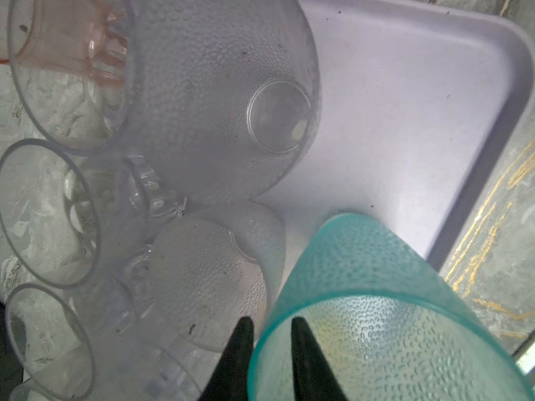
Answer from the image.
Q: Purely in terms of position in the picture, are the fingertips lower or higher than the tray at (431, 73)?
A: Lower
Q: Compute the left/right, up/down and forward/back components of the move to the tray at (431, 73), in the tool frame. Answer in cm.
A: 9.4 cm right, then 8.7 cm up, then 9.3 cm forward
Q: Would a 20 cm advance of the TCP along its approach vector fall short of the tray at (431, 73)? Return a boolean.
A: False
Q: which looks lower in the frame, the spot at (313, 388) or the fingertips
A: The spot at (313, 388)
